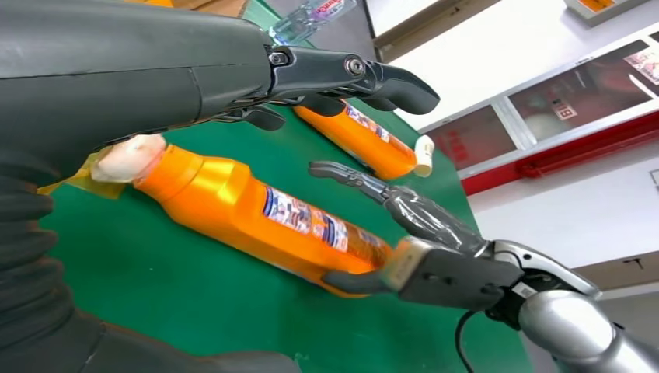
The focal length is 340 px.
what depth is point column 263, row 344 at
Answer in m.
0.322 m.

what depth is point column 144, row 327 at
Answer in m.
0.257 m.

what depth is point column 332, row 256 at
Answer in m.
0.376 m.

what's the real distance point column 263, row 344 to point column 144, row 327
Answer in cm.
11.2 cm.

